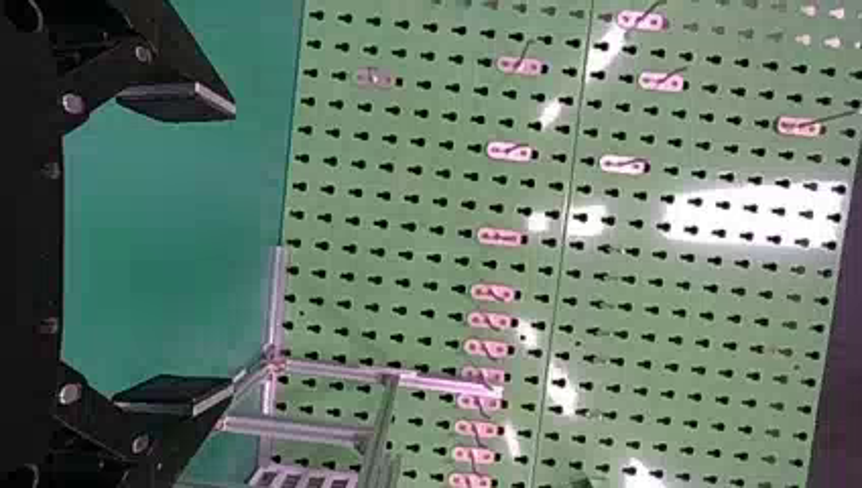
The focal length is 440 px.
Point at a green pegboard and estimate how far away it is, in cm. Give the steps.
Pixel: (671, 269)
Edge pixels: (287, 244), (838, 244)
Size in the image = 838 − 287 = 551 px
Physical size ≈ 98.7 cm
Distance from the camera = focal length × physical size ÷ size in the image = 440 × 98.7 ÷ 551 = 78.8 cm
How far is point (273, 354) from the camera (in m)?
0.763
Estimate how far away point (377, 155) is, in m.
0.765
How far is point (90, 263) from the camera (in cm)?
35.2
